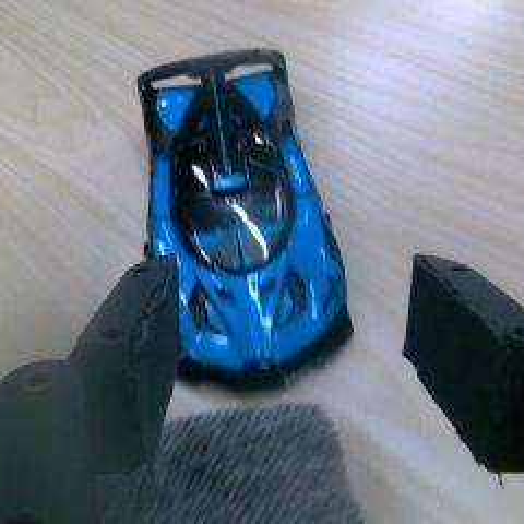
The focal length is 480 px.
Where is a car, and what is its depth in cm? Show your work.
Pixel: (239, 219)
Edges: (145, 247), (319, 197)
Size in pixels = √((319 - 145)² + (247 - 197)²) = 181 px
Physical size ≈ 6.5 cm
Distance from the camera = focal length · physical size / size in pixels = 480 · 6.5 / 181 = 17.2 cm
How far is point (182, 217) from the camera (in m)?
0.172
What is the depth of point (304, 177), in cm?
17.9
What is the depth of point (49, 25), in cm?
32.4
